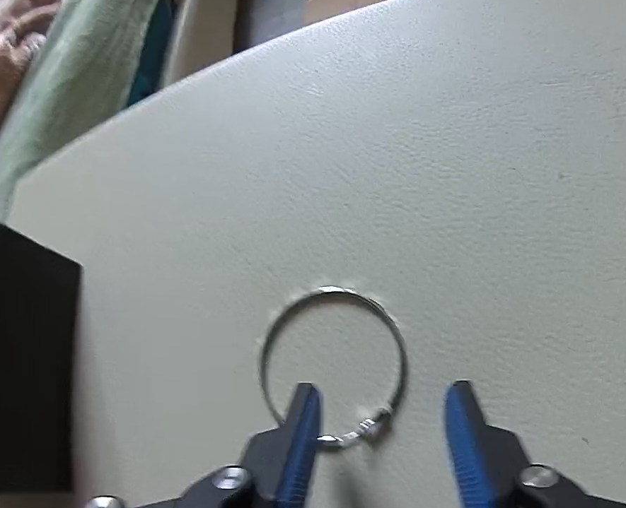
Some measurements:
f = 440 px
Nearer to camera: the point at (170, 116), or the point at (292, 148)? The point at (292, 148).
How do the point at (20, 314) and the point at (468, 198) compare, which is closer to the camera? The point at (468, 198).
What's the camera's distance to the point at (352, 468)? 12.3 cm.
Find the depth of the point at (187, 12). 64.9 cm.
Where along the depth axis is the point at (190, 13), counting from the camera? 65.5 cm.
